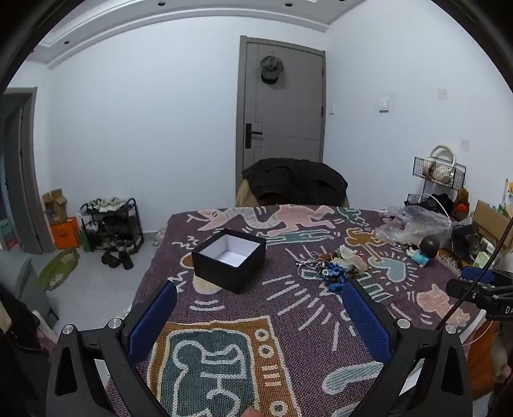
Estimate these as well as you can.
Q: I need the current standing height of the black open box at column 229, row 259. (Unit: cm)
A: 6
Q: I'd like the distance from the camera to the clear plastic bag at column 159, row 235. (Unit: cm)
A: 58
